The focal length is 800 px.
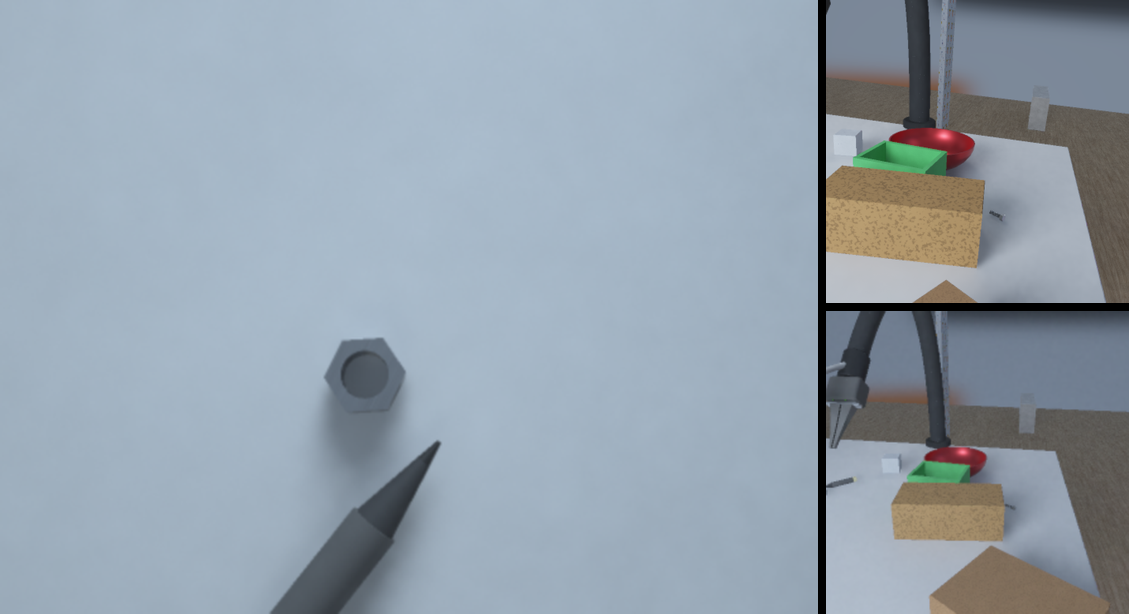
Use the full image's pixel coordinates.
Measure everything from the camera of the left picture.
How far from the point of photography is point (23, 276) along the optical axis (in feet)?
0.761

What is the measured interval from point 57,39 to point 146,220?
6.6 cm

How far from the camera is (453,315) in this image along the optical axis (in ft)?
0.747

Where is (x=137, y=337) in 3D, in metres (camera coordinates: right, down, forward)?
(-0.078, 0.009, 0.228)

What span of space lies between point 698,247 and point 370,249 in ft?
0.305

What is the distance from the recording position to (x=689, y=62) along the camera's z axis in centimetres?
24.0

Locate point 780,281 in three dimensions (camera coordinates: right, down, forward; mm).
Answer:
(104, -7, 228)

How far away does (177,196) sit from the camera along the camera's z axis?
0.235 meters

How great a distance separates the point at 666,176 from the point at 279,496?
143 millimetres

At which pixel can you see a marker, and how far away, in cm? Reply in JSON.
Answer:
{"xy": [355, 544], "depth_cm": 20.3}

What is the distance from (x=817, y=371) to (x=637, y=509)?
63mm

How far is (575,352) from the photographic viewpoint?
225 mm

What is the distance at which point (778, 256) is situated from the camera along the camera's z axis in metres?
0.229

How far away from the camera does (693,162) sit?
0.235m

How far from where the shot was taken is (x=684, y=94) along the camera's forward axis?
0.239 meters

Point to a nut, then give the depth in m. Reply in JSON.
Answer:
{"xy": [346, 357], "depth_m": 0.216}
